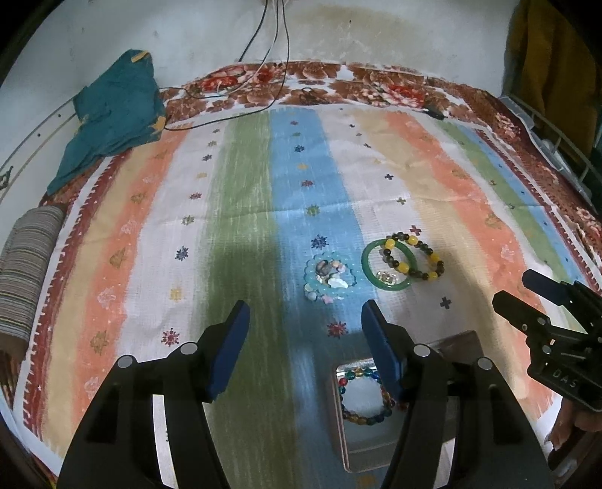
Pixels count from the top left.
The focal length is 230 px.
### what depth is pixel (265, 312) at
Somewhere near 24.0cm.

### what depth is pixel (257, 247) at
Somewhere near 29.2cm.

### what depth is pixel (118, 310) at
Somewhere near 22.5cm.

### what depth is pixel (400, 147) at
Somewhere near 44.3cm.

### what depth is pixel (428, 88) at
Somewhere near 65.8cm.

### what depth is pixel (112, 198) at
Somewhere near 35.3cm.

